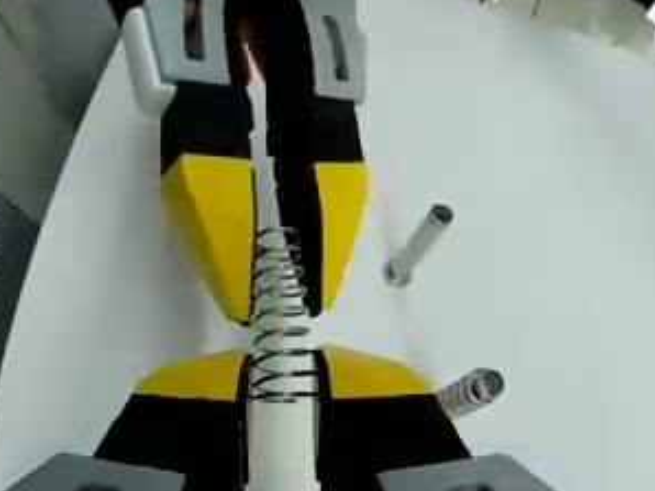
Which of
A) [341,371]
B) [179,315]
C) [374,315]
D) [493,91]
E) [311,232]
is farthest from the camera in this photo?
[493,91]

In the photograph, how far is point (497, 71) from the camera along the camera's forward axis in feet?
1.36

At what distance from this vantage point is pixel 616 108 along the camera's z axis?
0.45 m

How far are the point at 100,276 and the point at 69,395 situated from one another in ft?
0.21

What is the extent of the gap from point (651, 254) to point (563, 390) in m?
0.18

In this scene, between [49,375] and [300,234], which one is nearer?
[300,234]

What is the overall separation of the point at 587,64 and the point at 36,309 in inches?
24.16

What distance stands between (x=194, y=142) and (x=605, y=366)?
0.28 m

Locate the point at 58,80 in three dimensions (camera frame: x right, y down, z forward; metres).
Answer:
(-0.180, -0.106, 0.261)

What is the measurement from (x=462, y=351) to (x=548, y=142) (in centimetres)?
22.6

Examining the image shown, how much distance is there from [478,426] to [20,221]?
27.4 cm

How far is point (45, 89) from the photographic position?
0.25 metres

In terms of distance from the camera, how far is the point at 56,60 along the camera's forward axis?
256 mm

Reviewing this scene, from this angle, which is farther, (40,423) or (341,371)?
(40,423)

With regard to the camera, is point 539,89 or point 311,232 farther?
point 539,89

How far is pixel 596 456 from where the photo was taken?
0.719 ft

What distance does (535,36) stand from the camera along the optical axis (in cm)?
49.5

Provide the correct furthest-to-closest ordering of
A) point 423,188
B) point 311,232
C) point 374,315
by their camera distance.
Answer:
point 423,188
point 374,315
point 311,232

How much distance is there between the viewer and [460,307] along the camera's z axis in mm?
255

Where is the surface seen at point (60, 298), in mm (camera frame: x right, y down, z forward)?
(-125, 30, 197)

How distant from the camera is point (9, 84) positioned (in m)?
0.22

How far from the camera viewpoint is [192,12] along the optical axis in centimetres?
12.8

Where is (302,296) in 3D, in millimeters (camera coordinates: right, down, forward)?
(-7, 15, 142)
